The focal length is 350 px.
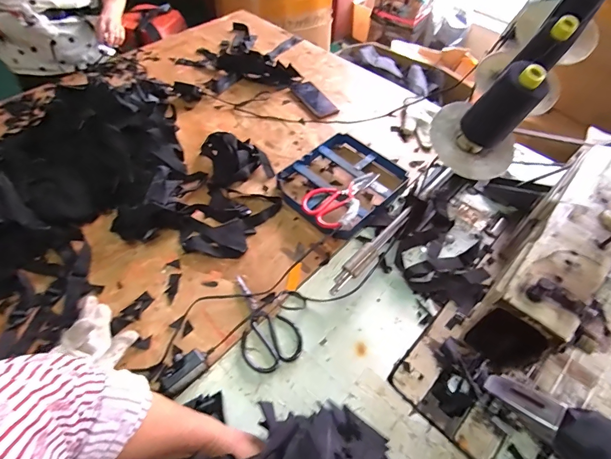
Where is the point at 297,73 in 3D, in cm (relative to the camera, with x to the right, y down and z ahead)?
(-2.6, -48.6, 110.2)

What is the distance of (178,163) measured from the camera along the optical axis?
0.797m

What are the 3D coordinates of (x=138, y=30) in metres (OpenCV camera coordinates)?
(-0.891, -1.065, 1.894)

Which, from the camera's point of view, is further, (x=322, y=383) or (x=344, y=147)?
(x=344, y=147)

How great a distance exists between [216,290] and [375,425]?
359mm

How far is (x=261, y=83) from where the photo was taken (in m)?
1.078

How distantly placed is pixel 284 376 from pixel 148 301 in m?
0.287

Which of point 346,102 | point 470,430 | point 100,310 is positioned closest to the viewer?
point 470,430

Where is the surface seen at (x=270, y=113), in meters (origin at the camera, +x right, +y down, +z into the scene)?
(-0.099, -0.334, 1.016)

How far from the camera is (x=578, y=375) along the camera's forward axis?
59.8 centimetres

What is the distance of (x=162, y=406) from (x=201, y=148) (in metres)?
0.647

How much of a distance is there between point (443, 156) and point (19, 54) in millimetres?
1461

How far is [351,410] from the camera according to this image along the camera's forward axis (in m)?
0.513

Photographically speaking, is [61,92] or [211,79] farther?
[211,79]

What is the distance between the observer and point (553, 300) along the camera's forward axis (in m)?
0.412

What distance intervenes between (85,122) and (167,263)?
371 mm

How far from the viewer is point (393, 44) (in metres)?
2.139

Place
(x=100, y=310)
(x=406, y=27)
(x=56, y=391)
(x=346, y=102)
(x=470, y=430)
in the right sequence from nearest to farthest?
(x=56, y=391) < (x=470, y=430) < (x=100, y=310) < (x=346, y=102) < (x=406, y=27)

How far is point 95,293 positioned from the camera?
66.4cm

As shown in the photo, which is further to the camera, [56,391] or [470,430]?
[470,430]

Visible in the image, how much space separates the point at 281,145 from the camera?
0.930 metres

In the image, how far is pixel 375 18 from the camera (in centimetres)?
245.4

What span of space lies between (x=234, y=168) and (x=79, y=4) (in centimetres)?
98.6
